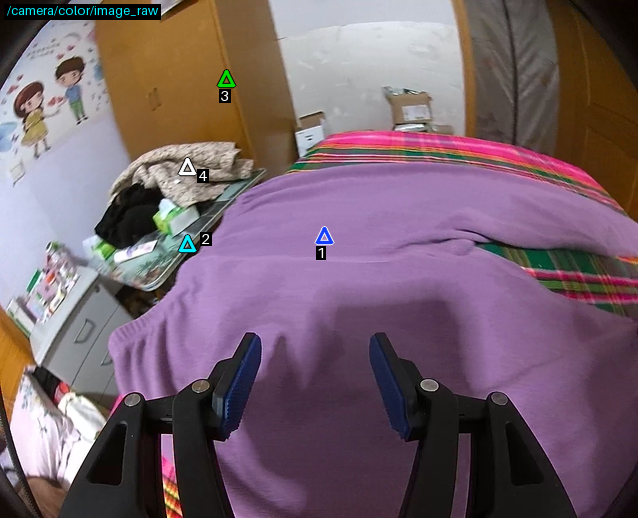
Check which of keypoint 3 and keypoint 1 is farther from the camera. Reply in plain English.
From the camera's viewpoint, the farther of keypoint 3 and keypoint 1 is keypoint 3.
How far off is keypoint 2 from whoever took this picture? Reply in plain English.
Keypoint 2 has a depth from the camera of 21.7 in.
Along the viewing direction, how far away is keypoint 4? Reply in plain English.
The distance from the camera to keypoint 4 is 26.1 in.
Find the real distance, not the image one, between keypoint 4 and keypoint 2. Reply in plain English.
From keypoint 4 to keypoint 2 it is 12.1 in.
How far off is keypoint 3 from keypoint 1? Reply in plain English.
The segment joining keypoint 1 and keypoint 3 has a length of 34.7 in.
